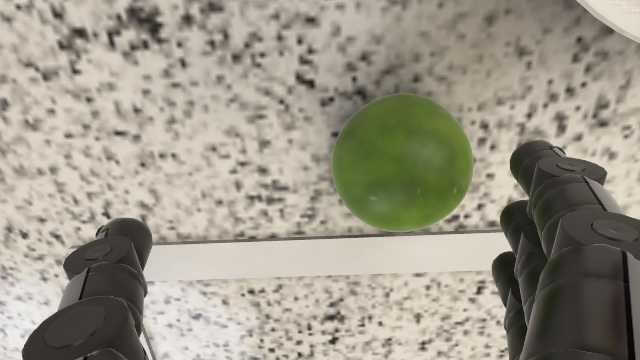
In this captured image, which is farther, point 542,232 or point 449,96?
point 449,96

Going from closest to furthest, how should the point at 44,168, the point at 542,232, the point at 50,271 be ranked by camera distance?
the point at 542,232 < the point at 44,168 < the point at 50,271

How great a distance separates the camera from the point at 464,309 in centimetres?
27.5

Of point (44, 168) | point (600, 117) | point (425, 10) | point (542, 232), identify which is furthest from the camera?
point (44, 168)

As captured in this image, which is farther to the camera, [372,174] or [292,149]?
[292,149]

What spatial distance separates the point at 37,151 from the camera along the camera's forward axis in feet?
0.75

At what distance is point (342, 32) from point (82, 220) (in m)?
0.22

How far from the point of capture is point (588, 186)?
0.278 feet

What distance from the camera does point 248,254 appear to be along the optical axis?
0.25 m

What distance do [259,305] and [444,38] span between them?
229 millimetres

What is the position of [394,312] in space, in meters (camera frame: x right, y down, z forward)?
(0.059, 0.105, 0.278)

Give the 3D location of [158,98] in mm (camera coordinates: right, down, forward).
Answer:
(-98, -49, 212)

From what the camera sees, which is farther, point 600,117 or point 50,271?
point 50,271

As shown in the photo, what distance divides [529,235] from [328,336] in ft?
0.73

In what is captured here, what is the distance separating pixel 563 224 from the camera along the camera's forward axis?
2.79 inches

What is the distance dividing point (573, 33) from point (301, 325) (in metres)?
0.27

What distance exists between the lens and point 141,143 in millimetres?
225

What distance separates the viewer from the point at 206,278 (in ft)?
0.86

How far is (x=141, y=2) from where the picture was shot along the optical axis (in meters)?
0.19

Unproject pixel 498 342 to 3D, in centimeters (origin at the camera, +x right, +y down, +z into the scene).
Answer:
(14.7, 13.4, 28.8)

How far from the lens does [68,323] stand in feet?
0.27

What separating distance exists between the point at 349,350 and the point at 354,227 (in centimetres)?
12.2

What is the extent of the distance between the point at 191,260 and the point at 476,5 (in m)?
0.24
